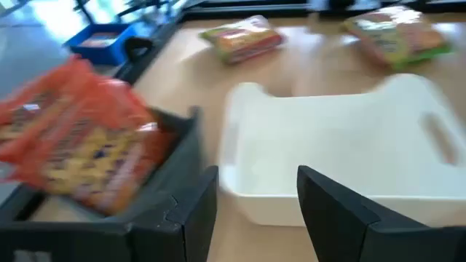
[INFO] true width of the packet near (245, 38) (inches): 4.6
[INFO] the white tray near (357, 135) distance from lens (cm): 28.7
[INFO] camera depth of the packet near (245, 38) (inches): 16.7
